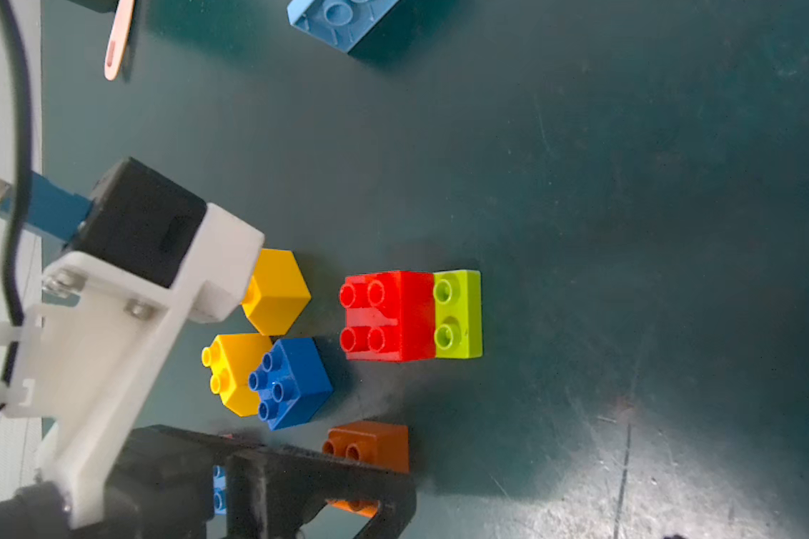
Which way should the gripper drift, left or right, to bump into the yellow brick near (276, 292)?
left
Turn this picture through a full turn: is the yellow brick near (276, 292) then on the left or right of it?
left
